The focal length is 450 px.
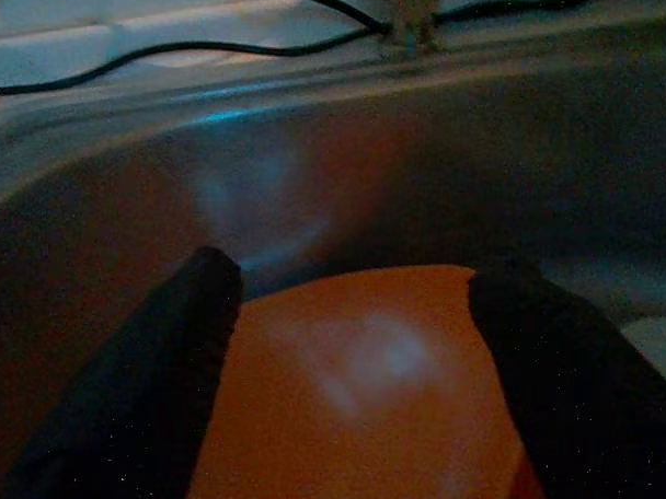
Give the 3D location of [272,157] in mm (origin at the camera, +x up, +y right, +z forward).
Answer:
(56, -37, 260)

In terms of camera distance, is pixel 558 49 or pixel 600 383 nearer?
pixel 600 383

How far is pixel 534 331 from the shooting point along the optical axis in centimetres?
7.7

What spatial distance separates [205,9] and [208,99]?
0.089 meters

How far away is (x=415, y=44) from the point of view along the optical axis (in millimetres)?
266

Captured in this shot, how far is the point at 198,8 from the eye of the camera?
0.970ft

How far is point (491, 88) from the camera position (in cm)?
24.8

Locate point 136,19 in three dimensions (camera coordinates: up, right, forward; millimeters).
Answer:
(162, -138, 298)

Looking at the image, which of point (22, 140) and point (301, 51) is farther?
point (301, 51)

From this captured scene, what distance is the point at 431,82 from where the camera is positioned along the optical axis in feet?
0.815

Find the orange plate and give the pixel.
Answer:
(362, 398)

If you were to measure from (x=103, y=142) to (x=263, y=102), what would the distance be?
91mm

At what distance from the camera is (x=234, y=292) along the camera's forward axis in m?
0.099

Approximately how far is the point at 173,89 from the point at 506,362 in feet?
0.839

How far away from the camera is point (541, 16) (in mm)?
298

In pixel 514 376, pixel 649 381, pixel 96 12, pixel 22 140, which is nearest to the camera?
pixel 649 381

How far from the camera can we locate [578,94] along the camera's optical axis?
24.9cm

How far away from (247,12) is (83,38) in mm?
116
